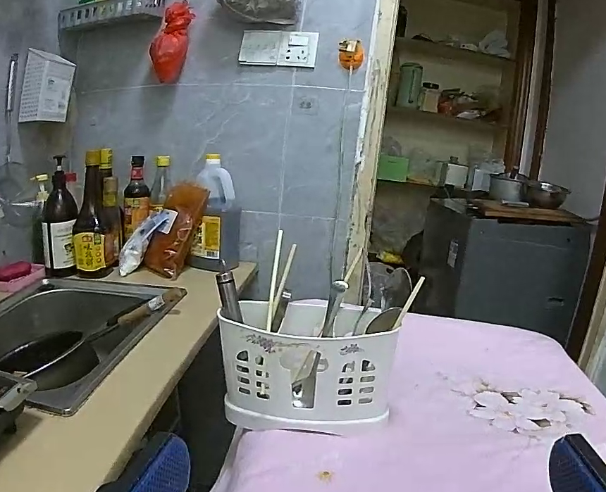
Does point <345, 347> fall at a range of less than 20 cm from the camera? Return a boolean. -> false
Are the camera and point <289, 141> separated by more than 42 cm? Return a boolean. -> true
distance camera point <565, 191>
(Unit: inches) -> 55.3 in
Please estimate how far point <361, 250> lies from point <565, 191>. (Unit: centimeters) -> 94.5 cm
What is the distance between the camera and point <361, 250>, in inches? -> 40.1 in
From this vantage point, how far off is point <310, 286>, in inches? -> 40.8 in
